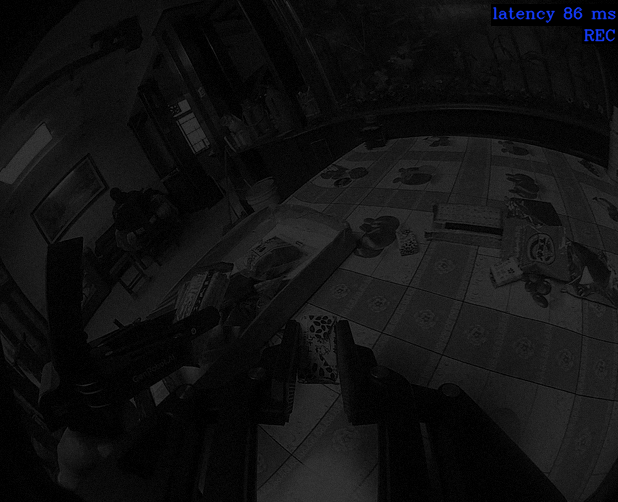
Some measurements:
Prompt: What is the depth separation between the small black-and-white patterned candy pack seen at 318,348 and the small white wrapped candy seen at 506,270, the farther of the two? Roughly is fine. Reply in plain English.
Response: About 62 millimeters.

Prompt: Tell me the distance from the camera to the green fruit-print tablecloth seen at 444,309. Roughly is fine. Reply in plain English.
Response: Roughly 195 millimeters from the viewpoint.

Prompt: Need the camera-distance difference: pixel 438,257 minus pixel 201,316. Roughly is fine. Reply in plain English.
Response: About 61 millimeters further away.

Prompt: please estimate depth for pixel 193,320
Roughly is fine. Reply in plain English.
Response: Its depth is about 171 millimeters.

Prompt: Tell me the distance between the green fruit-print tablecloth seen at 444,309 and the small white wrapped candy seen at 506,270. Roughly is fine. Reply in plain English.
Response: They're about 73 millimeters apart.

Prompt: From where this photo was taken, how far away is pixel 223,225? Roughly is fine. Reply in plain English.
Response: Estimated at 2671 millimeters.

